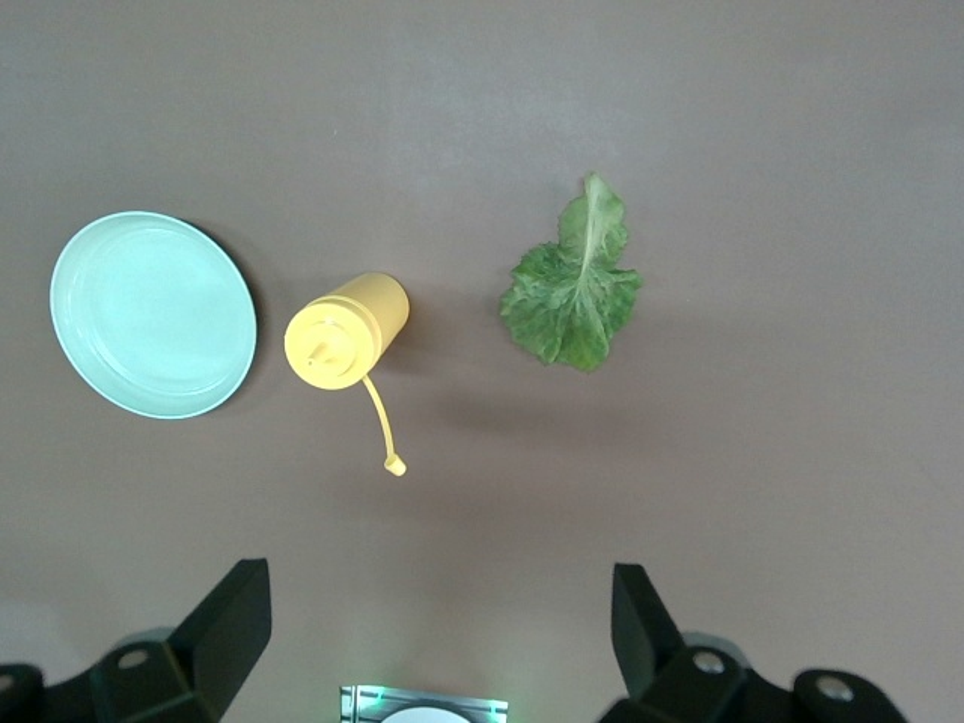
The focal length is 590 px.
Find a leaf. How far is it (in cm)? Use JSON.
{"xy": [570, 300], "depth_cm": 52.9}
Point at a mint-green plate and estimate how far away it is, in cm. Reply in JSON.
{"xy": [152, 308], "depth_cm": 56.3}
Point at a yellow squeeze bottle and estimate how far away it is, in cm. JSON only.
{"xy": [339, 335], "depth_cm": 38.7}
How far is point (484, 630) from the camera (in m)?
0.649
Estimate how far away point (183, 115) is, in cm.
51.9
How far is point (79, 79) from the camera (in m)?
0.515
